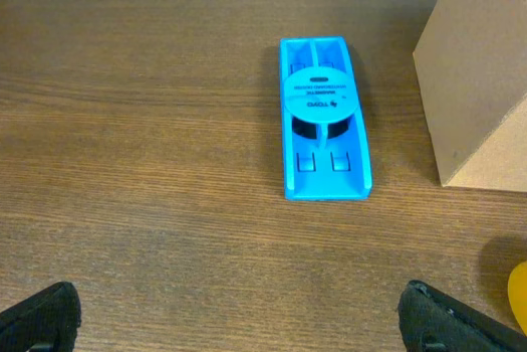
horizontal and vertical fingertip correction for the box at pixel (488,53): Right by 13.2 cm; up by 5.8 cm.
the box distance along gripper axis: 11.5 cm.
